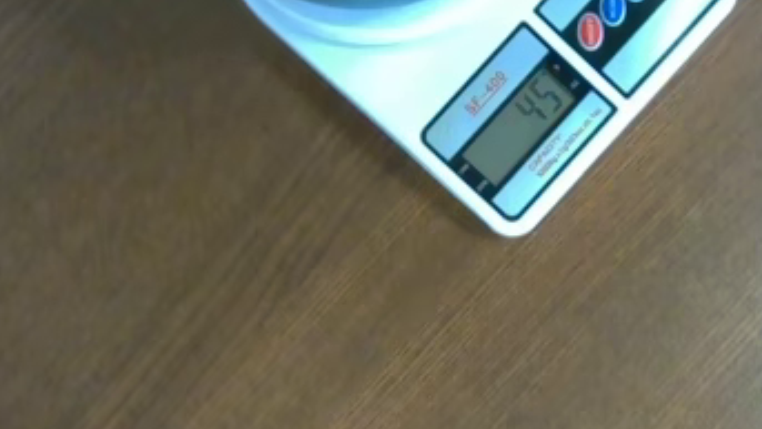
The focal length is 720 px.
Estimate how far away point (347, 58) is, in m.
0.308
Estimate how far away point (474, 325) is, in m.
0.323
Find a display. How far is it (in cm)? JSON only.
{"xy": [543, 103], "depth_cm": 31.0}
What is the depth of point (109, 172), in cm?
33.5
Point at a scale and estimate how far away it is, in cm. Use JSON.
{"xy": [503, 72], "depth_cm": 30.9}
